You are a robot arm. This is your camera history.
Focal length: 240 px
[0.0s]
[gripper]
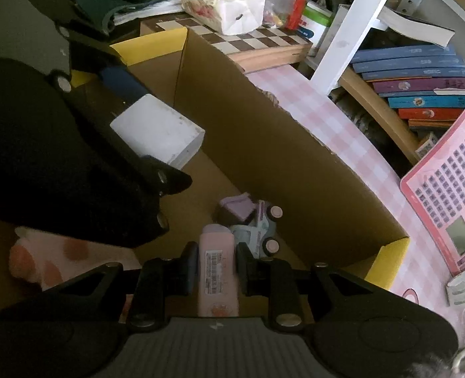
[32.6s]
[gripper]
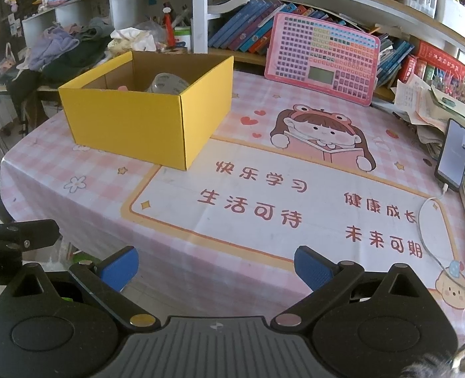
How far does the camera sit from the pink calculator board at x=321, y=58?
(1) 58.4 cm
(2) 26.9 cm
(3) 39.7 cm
1
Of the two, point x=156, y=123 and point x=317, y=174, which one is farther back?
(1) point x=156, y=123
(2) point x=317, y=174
2
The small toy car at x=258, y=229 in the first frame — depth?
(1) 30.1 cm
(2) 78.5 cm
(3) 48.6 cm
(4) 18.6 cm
4
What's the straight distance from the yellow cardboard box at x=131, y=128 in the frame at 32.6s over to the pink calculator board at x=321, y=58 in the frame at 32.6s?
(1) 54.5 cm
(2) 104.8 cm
1
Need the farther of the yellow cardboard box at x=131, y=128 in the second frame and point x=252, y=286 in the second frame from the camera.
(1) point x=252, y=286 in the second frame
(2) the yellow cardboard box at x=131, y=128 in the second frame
2
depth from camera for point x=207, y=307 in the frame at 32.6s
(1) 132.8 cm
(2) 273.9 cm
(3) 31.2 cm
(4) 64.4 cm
3
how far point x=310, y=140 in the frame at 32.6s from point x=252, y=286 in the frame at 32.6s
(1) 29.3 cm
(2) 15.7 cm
1
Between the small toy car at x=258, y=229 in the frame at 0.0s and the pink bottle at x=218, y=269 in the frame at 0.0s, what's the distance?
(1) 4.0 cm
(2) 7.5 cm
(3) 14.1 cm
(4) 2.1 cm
2
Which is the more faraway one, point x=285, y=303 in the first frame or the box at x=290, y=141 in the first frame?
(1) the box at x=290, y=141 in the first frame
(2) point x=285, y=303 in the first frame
1
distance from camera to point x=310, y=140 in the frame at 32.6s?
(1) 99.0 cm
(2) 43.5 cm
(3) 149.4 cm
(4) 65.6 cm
2
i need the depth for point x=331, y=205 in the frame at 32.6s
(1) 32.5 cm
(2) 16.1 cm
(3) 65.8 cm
1
